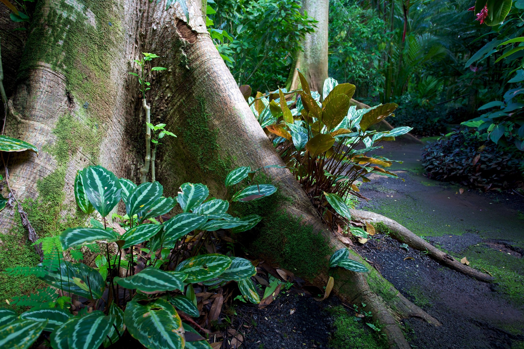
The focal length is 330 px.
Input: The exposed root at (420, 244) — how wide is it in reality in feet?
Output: 0.2
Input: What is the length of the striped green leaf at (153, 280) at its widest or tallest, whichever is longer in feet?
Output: 0.6
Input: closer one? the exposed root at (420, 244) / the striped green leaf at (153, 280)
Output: striped green leaf
